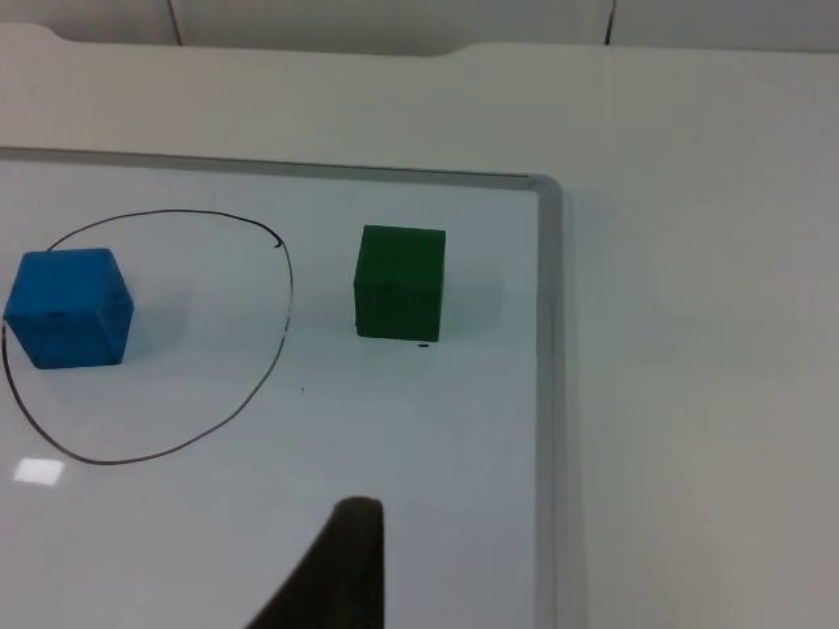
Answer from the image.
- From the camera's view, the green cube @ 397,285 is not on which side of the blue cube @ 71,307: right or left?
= left
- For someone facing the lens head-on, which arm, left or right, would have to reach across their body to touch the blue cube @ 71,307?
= left
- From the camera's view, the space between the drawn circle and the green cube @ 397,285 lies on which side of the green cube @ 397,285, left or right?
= left
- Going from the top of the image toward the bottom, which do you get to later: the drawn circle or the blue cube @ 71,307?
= the drawn circle
